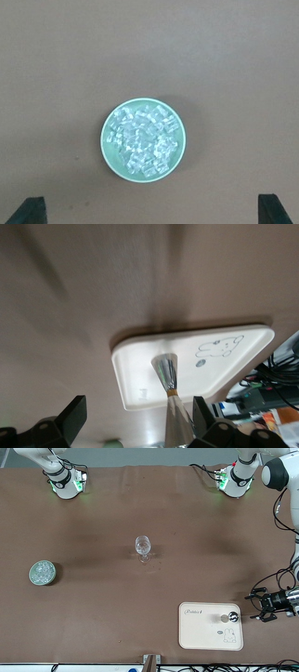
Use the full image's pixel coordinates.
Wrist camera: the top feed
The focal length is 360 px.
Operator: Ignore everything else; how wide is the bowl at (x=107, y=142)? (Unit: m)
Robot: 0.138 m
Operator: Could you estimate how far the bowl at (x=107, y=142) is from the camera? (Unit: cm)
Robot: 57.9 cm
